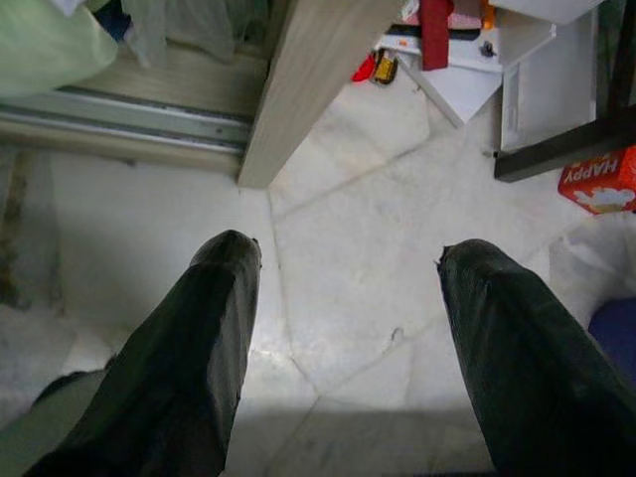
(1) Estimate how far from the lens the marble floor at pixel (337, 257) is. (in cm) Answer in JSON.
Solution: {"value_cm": 67.2}
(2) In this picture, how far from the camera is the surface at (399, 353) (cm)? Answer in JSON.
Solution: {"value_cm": 70.0}
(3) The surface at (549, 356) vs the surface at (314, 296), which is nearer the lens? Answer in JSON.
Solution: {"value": "surface at (549, 356)"}
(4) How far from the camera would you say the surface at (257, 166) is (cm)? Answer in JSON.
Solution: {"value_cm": 48.1}
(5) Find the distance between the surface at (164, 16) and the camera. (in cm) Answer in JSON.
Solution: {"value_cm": 33.6}
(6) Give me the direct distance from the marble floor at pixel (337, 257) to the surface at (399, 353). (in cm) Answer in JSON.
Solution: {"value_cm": 20.0}
